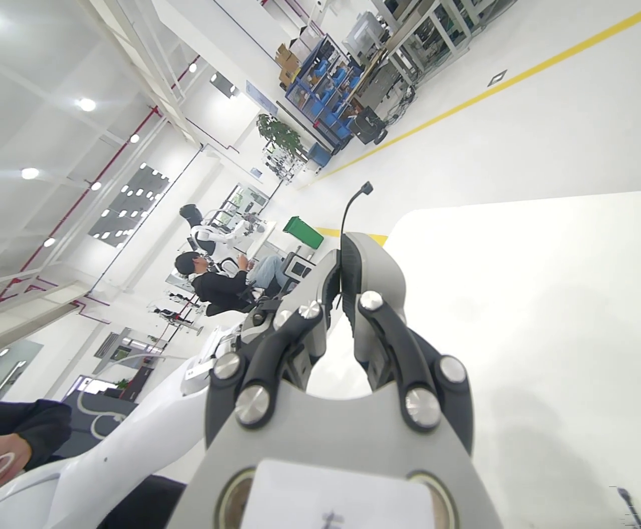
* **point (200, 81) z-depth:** 575.7 centimetres
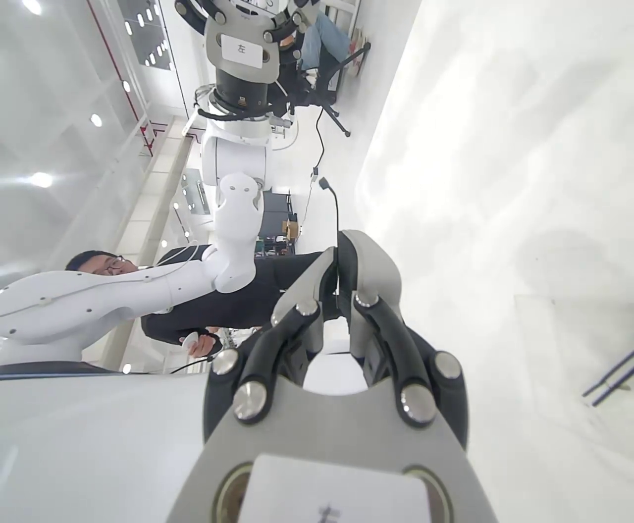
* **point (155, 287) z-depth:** 44.0 centimetres
